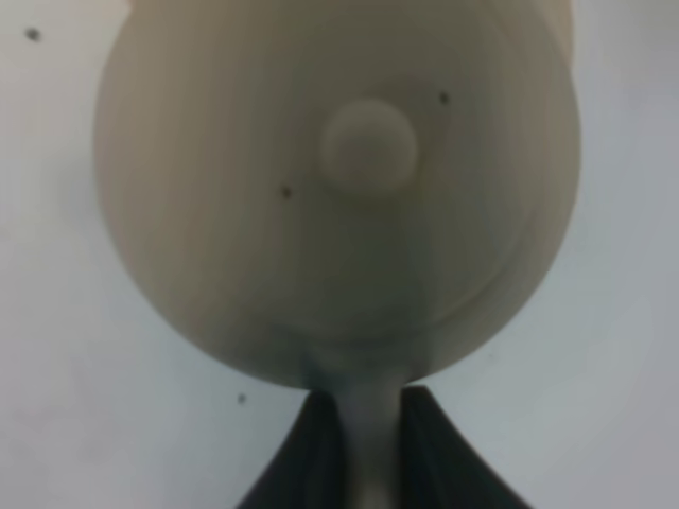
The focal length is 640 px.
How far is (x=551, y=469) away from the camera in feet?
1.385

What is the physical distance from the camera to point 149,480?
0.918 feet

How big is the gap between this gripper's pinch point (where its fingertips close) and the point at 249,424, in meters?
0.187

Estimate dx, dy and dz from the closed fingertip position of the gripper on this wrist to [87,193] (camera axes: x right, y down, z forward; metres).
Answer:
(-0.091, -0.051, 0.107)

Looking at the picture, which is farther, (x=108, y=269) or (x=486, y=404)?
(x=486, y=404)

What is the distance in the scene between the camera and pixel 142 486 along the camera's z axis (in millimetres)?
279

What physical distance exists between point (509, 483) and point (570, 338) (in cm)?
9.8

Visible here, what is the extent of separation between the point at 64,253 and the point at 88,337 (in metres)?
0.035

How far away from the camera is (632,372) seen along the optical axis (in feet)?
1.422

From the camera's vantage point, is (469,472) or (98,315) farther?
(98,315)

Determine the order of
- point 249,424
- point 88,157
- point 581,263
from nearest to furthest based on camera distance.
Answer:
point 88,157
point 249,424
point 581,263

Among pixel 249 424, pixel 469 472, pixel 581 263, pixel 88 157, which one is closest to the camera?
pixel 469 472

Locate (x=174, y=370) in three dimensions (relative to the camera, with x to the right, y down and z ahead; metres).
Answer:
(-0.069, 0.048, 0.268)

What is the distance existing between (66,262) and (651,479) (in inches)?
17.77

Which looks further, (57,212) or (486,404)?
(486,404)

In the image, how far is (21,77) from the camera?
0.205 meters

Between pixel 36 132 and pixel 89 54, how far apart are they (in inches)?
1.20

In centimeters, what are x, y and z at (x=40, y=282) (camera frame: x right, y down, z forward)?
(-10.6, 1.0, 23.0)

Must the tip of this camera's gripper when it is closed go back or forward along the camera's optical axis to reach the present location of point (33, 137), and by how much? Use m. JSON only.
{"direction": "forward", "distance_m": 0.092}

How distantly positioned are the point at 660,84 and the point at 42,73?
12.01 inches

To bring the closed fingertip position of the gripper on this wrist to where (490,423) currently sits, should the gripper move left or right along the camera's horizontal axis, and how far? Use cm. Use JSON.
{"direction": "right", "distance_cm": 8.5}

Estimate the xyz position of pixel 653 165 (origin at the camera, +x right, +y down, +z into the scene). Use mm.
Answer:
(178, -51, 373)

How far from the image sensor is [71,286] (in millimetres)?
236

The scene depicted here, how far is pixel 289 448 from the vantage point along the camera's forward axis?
3.78 inches

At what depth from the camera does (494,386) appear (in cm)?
37.2

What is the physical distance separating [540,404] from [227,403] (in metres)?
0.206

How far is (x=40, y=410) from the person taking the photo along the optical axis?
0.809 feet
